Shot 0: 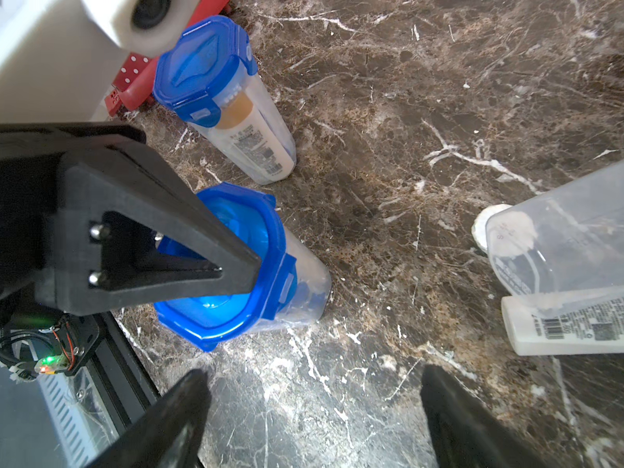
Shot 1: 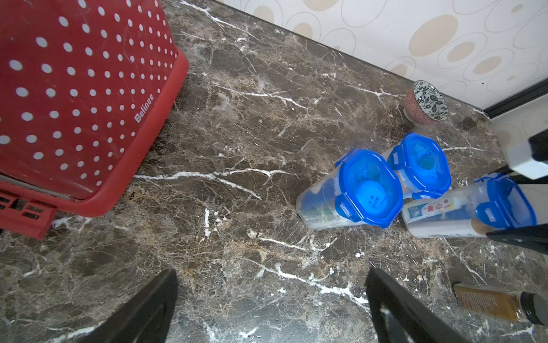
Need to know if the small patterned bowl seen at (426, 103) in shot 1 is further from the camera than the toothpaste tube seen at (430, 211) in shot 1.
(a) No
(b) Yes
(b)
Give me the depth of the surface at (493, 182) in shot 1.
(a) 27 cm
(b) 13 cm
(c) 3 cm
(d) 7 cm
(a)
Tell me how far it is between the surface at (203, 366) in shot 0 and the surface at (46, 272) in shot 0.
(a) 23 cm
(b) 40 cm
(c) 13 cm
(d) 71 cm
(a)
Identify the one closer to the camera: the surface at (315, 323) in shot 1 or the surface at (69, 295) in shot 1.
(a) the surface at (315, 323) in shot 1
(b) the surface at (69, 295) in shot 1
(b)
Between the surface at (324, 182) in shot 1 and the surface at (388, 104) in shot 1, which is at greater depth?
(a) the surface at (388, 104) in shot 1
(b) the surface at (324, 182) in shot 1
(a)
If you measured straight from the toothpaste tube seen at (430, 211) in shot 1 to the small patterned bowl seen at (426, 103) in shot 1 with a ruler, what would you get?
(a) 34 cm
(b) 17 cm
(a)
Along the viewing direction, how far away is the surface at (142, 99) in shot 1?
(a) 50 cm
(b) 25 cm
(b)
